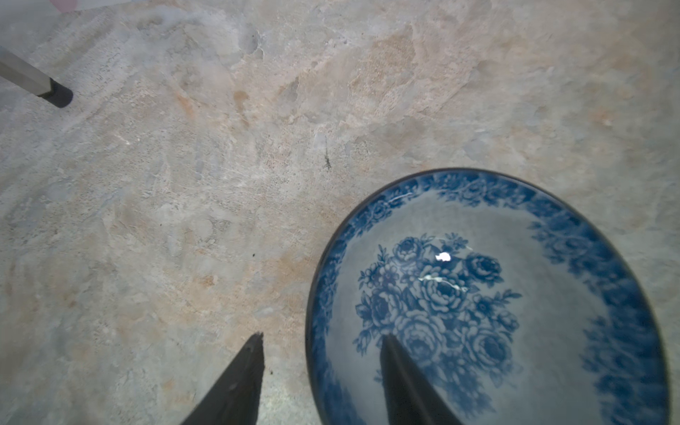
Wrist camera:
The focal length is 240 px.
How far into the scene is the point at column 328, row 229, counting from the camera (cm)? I'd estimate 15 centimeters.
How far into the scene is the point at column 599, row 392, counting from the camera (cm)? I'd estimate 9 centimeters.
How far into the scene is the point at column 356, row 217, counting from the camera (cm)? I'd estimate 10 centimeters.
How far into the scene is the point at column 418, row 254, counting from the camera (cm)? I'd estimate 13 centimeters.
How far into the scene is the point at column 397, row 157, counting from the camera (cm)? I'd estimate 16 centimeters.
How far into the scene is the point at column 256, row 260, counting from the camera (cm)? I'd estimate 15 centimeters.
